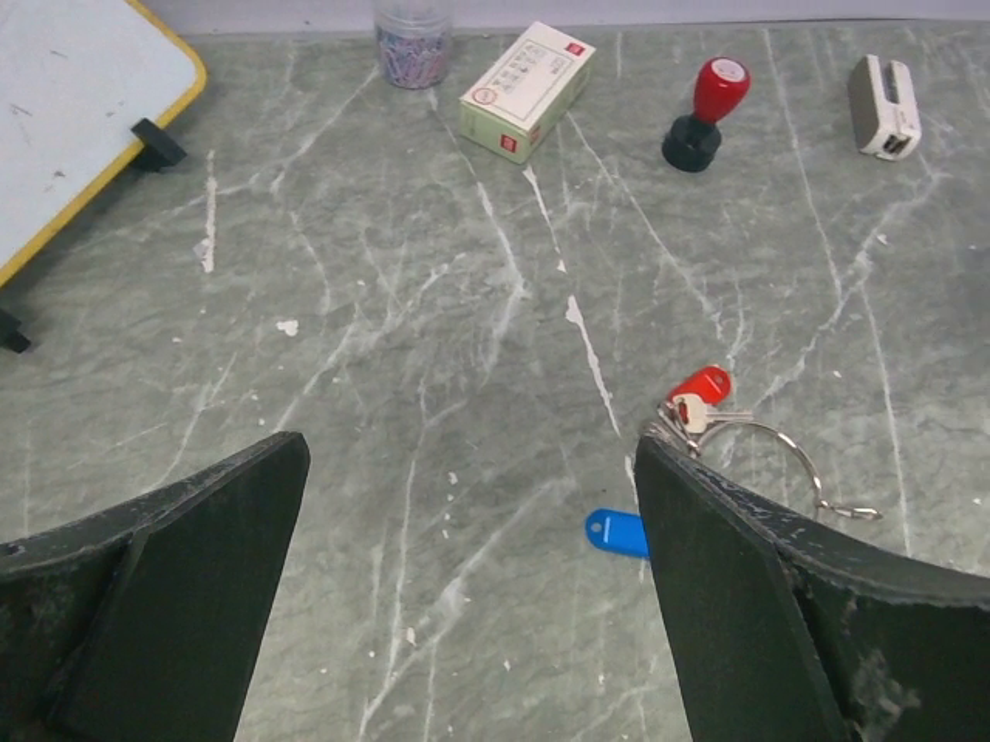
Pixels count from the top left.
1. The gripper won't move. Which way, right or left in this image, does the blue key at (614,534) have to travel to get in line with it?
left
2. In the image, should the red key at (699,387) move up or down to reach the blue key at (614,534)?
down
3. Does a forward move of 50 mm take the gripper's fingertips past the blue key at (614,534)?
no
